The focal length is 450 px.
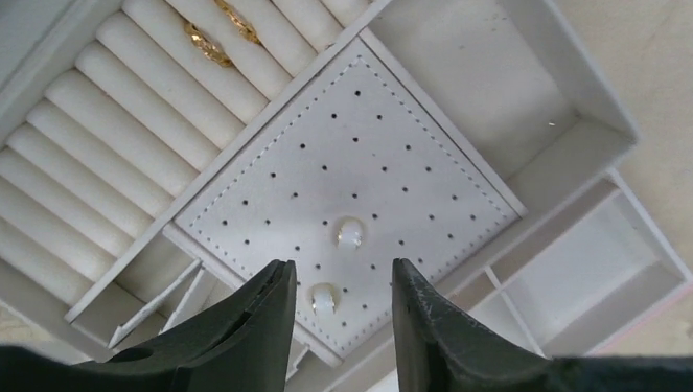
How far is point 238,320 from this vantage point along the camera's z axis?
0.092m

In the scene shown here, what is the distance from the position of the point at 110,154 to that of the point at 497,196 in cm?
15.2

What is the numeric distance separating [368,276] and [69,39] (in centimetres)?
13.9

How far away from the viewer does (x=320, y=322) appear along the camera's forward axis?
0.197m

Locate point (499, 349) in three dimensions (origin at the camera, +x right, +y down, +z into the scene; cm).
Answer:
(2.6, 2.6, 7.5)

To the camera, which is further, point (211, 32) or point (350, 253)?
point (350, 253)

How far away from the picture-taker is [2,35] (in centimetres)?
14.8

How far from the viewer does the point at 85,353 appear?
0.187m

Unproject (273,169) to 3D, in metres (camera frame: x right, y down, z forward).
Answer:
(-0.028, -0.010, 0.174)

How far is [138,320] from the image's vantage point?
0.637ft

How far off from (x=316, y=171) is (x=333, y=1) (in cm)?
6.2

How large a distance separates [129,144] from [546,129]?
0.177 m

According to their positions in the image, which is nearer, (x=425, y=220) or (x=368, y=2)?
(x=368, y=2)

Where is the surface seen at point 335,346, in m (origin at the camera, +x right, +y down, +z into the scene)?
(-0.005, 0.067, 0.201)

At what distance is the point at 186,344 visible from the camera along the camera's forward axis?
0.079 metres

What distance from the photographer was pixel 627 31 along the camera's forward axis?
0.228m

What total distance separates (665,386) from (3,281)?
21.9 cm

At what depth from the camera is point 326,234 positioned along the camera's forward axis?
184 millimetres

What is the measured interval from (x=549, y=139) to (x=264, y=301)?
0.522ft

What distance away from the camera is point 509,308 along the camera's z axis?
10.82 inches

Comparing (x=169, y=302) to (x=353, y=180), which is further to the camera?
(x=169, y=302)
